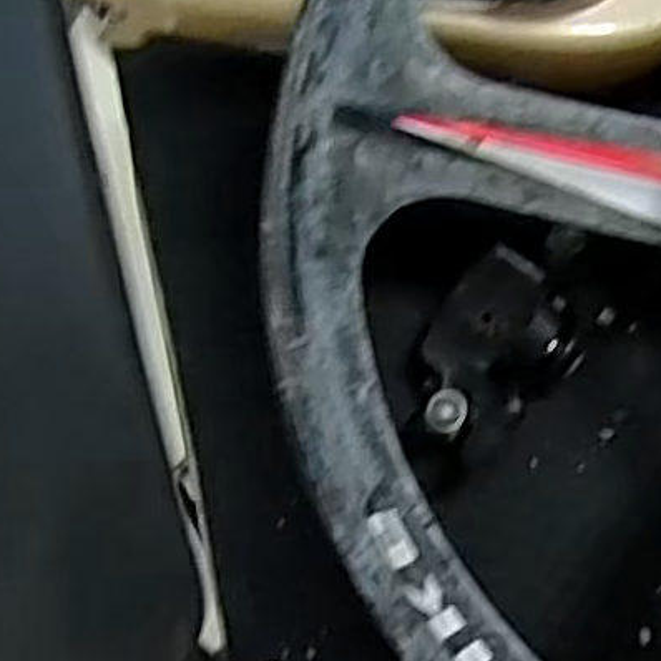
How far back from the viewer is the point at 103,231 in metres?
0.186

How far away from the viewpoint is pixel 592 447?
0.370 meters

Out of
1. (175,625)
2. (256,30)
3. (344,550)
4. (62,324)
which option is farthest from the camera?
(256,30)

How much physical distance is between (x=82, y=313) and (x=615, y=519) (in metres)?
0.244

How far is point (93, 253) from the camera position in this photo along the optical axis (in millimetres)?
181

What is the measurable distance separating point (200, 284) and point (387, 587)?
15.0cm

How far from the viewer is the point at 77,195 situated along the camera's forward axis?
17.9 cm

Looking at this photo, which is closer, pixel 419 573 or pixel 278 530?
pixel 419 573

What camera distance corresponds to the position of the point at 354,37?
1.078ft

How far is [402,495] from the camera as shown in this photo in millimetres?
316

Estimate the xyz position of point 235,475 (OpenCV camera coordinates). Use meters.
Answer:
(-0.033, 0.050, 0.370)

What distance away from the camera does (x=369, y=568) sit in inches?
11.86

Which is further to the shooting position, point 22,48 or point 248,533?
point 248,533

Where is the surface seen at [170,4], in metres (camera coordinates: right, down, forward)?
(-0.054, -0.111, 0.355)

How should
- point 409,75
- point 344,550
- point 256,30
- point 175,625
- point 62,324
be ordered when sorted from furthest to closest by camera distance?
point 256,30 → point 409,75 → point 344,550 → point 175,625 → point 62,324

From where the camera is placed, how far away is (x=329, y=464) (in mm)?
304

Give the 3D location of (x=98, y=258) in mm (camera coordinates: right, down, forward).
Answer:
(-40, -12, 182)

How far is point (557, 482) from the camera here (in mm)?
367

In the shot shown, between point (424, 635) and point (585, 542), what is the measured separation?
8.6cm

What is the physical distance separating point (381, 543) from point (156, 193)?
176 millimetres

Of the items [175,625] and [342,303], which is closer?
[175,625]

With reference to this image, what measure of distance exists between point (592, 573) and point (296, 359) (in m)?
0.133

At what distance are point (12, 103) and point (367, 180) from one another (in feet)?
0.537
